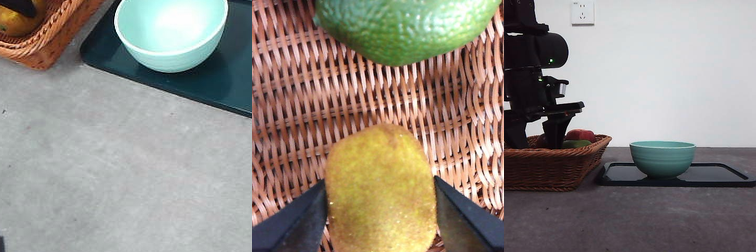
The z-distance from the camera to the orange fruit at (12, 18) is 50.9 centimeters.
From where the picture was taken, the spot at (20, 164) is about 44.2 centimeters away.
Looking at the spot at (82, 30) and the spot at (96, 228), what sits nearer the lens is the spot at (96, 228).
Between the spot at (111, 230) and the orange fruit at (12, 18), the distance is 28.6 centimeters.
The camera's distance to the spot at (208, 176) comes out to 38.6 centimeters.
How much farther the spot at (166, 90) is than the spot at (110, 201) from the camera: 6.2 centimeters.
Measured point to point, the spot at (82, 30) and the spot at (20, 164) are 19.9 centimeters apart.
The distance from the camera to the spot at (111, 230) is 37.8 centimeters.
